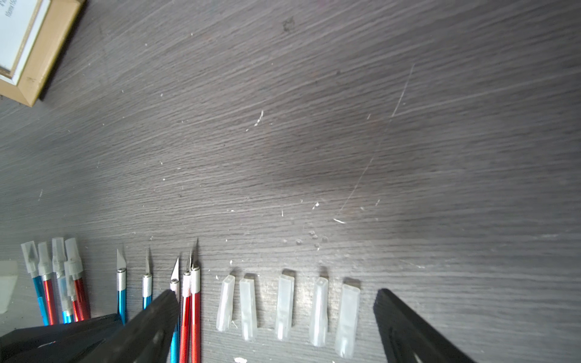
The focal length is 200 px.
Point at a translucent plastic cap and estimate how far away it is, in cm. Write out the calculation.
Position in the image: (317, 329)
Edges: (316, 346), (324, 277)
Apparent span = sqrt((324 - 316)^2 + (346 - 277)^2) = 69 px
Physical span: about 4.7 cm
Distance from the camera = focal length * physical span / apparent span = 200 * 4.7 / 69 = 13.6 cm
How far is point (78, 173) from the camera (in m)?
0.251
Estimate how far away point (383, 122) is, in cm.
12.3
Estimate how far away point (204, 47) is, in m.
0.165
